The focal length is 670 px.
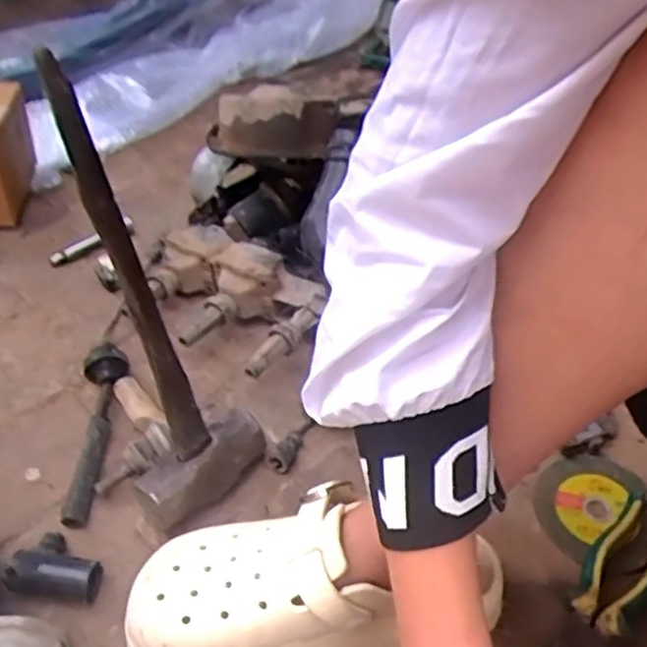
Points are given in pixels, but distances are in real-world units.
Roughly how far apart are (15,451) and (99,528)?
0.11m

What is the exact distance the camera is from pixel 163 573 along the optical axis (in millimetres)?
442

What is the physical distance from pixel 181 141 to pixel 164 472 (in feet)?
2.26

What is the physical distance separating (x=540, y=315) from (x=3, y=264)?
2.181 ft

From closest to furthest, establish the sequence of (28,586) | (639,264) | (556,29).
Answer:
(556,29) → (639,264) → (28,586)

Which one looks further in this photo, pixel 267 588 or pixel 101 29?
pixel 101 29

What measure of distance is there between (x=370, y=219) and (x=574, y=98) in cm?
9.6

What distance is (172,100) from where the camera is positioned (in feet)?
3.34

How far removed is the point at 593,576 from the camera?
49.2 centimetres

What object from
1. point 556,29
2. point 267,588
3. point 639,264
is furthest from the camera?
point 267,588

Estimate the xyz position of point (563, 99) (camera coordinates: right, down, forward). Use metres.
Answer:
(0.084, -0.078, 0.233)

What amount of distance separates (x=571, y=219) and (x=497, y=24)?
0.08 m

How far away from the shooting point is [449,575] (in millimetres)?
300

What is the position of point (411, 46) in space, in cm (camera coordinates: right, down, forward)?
(3.6, -11.3, 27.3)

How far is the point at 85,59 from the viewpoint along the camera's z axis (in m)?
1.07

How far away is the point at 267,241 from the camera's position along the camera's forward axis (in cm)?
74.0

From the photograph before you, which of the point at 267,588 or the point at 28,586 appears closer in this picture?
the point at 267,588

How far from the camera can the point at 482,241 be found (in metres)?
0.28

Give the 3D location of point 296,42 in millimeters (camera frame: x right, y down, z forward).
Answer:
(-48, -503, 1198)

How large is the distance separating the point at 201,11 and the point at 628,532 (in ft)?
3.87

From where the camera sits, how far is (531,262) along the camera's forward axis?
288 mm

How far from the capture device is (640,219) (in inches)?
9.89

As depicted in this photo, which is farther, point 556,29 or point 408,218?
point 408,218
